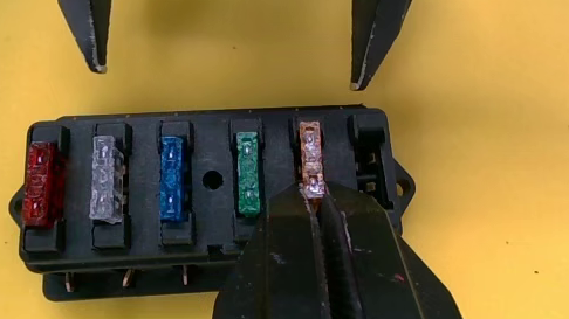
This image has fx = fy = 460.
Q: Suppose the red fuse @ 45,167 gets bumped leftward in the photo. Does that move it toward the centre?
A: no
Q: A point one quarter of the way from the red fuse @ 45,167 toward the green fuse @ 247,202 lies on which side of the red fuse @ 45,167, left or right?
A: right
